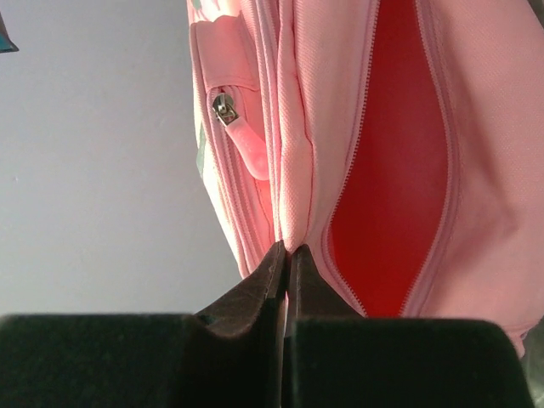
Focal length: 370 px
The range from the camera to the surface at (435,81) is 0.172 meters.
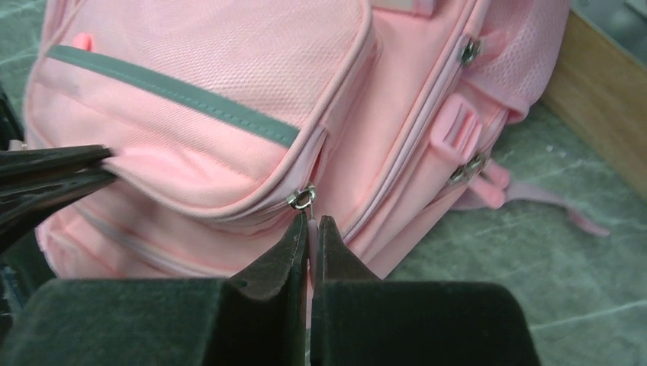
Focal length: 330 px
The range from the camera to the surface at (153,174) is 0.147 meters.
